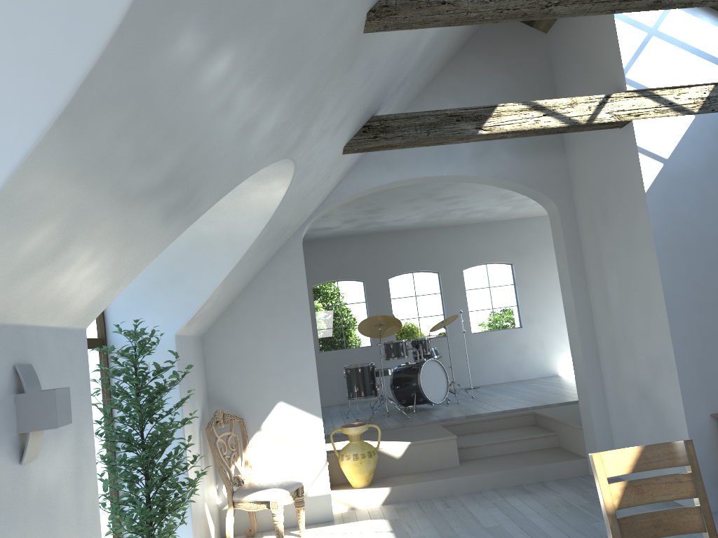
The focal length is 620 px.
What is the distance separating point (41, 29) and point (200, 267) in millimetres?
3281

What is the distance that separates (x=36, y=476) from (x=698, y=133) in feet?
16.9

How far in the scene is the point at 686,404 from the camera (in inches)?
188

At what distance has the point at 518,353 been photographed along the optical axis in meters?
11.2

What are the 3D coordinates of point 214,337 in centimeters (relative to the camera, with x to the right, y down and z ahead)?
(-134, 64, 580)

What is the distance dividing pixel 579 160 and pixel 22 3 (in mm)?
5492

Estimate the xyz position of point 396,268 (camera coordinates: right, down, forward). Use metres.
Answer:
(0.68, -0.01, 11.25)

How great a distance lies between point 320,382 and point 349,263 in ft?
7.13

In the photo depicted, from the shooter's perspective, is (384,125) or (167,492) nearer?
(167,492)

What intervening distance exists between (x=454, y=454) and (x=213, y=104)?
209 inches

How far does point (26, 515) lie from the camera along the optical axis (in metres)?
2.03

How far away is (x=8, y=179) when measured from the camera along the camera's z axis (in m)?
1.48

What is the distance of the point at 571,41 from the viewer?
19.4ft

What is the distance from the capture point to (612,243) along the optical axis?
5567 millimetres

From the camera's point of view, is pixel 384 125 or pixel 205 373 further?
pixel 205 373

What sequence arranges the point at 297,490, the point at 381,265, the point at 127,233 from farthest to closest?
the point at 381,265 > the point at 297,490 > the point at 127,233

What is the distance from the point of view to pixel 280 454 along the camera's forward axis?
572 centimetres

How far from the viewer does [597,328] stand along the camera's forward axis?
6.05 meters

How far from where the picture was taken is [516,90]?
6.33m

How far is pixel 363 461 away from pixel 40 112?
5.17 metres

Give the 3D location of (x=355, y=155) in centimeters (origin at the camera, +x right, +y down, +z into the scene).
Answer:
(-3, -102, 557)

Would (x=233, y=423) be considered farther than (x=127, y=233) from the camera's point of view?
Yes

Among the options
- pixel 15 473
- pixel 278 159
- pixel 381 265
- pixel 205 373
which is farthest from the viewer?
pixel 381 265
